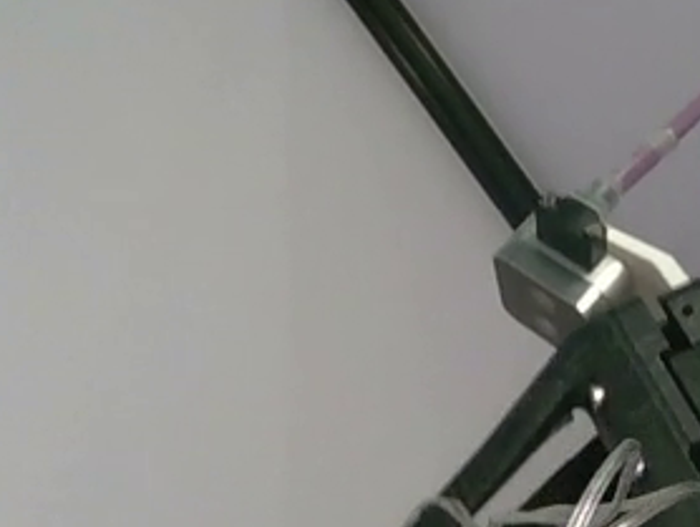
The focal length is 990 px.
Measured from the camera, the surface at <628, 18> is 793 mm away.
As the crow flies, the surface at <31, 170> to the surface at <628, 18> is 464 mm.
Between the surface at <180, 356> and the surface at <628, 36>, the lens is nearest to the surface at <180, 356>.
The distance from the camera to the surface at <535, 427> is 252 mm.
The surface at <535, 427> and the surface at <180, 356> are 442 mm apart.
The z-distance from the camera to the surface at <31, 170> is 664 mm.
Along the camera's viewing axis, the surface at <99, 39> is 736 mm out.
